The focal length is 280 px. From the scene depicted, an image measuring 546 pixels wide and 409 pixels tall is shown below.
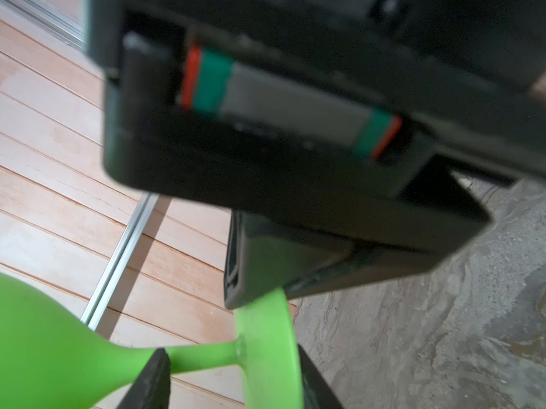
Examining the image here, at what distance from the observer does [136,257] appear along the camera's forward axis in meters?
0.507

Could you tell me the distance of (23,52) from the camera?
460 millimetres

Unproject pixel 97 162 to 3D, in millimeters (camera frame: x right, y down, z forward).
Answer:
(-342, -76, 496)

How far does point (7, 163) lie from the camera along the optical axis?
42.7 cm

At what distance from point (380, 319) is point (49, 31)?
2.491 feet

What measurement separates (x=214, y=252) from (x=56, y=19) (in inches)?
20.84

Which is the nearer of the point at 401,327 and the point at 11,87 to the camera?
the point at 401,327

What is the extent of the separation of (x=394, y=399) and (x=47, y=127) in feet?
2.225

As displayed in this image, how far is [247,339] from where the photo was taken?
0.106m

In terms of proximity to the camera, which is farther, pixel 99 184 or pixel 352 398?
pixel 99 184

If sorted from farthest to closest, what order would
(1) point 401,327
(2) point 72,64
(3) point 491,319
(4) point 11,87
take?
1. (2) point 72,64
2. (4) point 11,87
3. (1) point 401,327
4. (3) point 491,319

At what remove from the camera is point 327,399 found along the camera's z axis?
0.074 metres

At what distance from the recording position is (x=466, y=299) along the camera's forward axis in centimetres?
36.5

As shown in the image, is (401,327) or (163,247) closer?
(401,327)

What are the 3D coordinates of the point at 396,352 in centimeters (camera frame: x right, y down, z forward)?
(15.6, 18.1, 40.2)

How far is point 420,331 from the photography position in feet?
1.279

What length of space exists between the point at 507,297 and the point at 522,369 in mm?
63

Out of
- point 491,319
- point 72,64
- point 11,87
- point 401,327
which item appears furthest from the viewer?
point 72,64

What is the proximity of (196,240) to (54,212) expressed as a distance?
0.879 ft

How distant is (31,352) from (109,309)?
485mm

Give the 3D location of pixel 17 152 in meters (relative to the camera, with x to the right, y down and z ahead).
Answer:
(-0.460, -0.088, 0.436)

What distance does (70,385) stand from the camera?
75 mm

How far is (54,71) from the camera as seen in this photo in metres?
0.482
